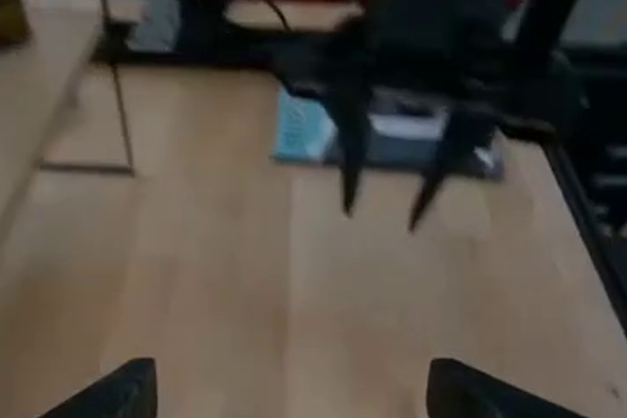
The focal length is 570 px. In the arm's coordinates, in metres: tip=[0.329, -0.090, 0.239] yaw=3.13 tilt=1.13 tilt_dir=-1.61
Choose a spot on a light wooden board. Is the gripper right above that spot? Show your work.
Light wooden board: pixel (198, 264)
Spot straight below the gripper: below the picture
Gap right in the picture ≈ -0.035 m
Gap up in the picture ≈ 0.267 m
Picture right, in the arm's axes = (cos(yaw), sin(yaw)) = (cos(3.13), sin(3.13)) = (-1.000, 0.012)
Picture up, in the arm's axes = (-sin(yaw), cos(yaw)) = (-0.012, -1.000)
Move = gap right × picture right + gap up × picture up = -0.035 × (-1.000, 0.012) + 0.267 × (-0.012, -1.000) = (0.032, -0.267) m
Target = tip + move = (0.329, -0.090) + (0.032, -0.267) = (0.361, -0.357) m
Distance to move = √(0.032² + (-0.267)²) = 0.269 m
Lined up (within 0.02 m)? 0.269 ≥ 0.02, so no
